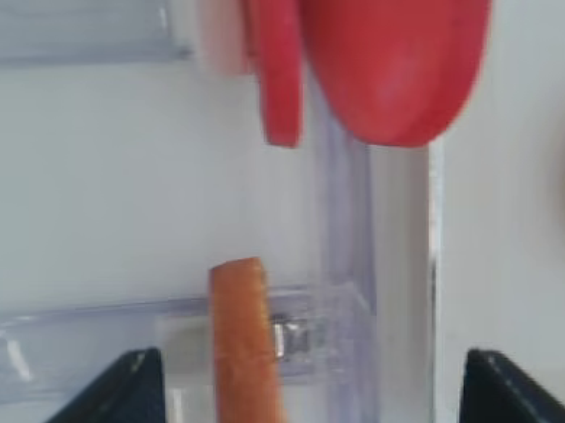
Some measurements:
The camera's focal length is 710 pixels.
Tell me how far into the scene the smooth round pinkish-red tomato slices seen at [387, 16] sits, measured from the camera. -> 15.8 centimeters.
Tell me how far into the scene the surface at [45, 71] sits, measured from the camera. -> 22.1 centimeters.
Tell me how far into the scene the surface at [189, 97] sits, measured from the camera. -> 22.7 centimeters.
